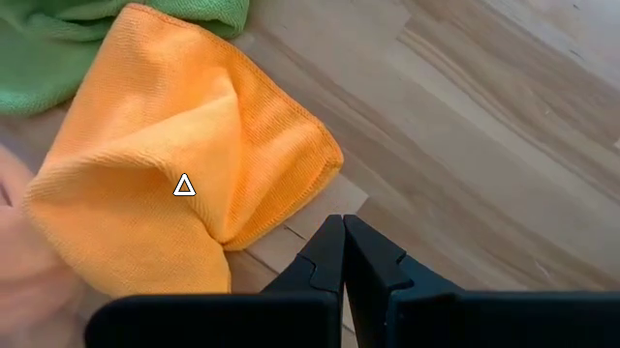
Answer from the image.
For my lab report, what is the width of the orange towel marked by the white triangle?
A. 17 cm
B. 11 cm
A. 17 cm
